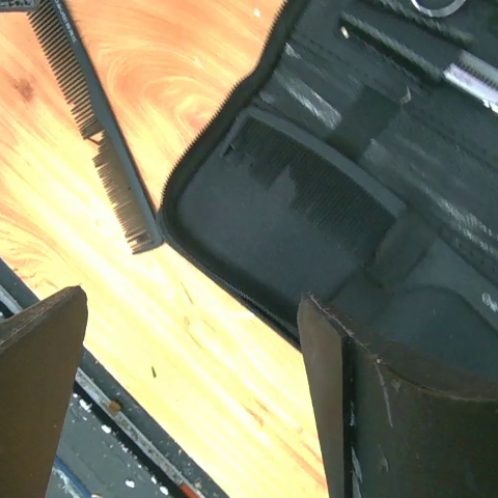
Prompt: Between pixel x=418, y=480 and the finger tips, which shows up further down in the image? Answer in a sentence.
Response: Pixel x=418, y=480 is further down in the image.

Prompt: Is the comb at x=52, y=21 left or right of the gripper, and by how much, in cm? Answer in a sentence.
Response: For the fingers to line up with the comb at x=52, y=21, the hand should shift 9.3 cm left.

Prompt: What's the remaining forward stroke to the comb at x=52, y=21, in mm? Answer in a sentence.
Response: The forward distance from the fingertips along the approach axis to the comb at x=52, y=21 is 204 mm.

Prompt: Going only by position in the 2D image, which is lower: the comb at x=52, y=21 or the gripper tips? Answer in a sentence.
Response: In the 2D image, the gripper tips appear lower than the comb at x=52, y=21.

